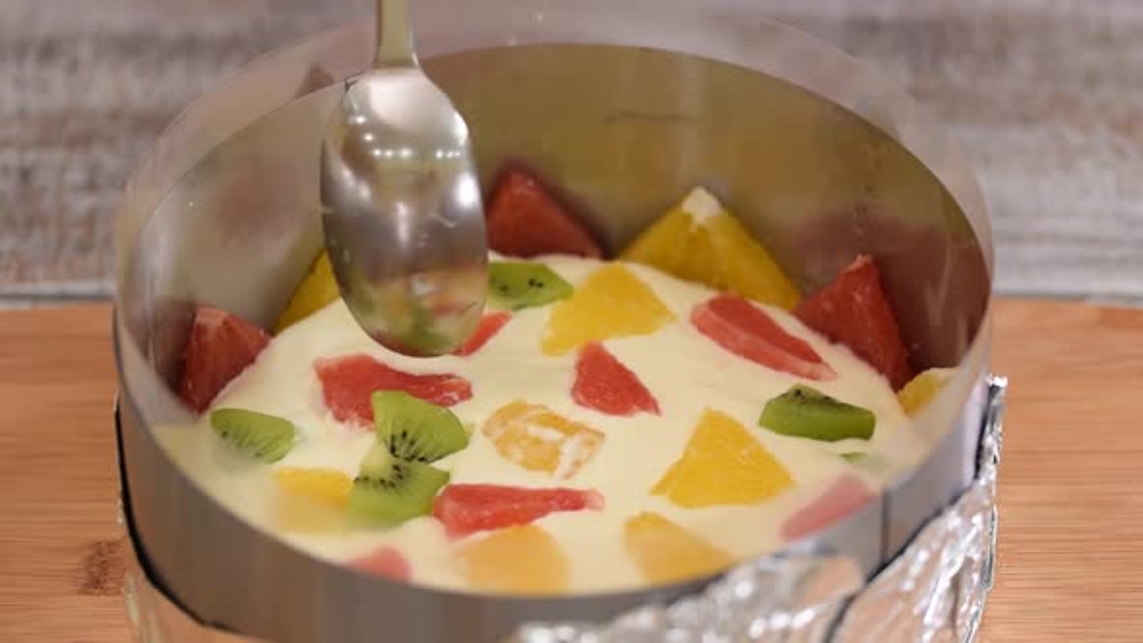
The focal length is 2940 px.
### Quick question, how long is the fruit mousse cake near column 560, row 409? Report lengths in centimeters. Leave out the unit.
17.7

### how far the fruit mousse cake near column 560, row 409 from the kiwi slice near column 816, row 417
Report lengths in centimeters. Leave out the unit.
5.8

